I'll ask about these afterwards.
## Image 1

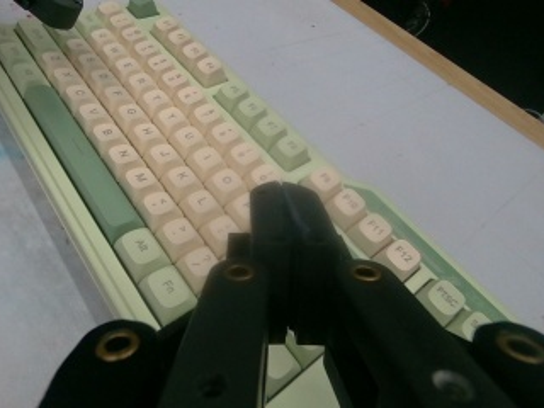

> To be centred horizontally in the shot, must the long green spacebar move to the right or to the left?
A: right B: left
A
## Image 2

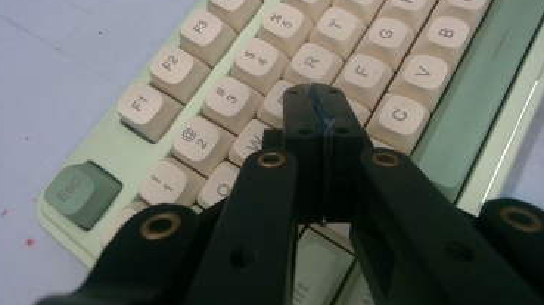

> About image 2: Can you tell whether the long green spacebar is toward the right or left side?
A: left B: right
B
